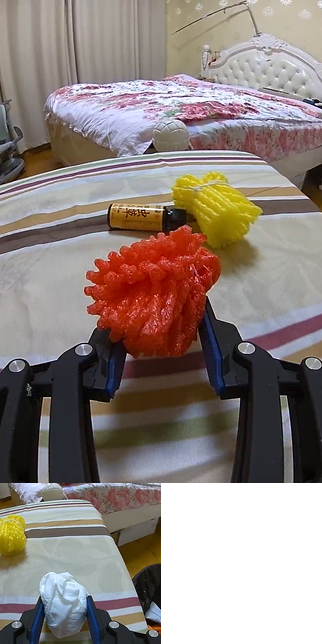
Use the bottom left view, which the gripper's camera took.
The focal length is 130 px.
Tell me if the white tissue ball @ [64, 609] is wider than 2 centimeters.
yes
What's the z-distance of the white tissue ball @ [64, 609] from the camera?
10.0 centimeters
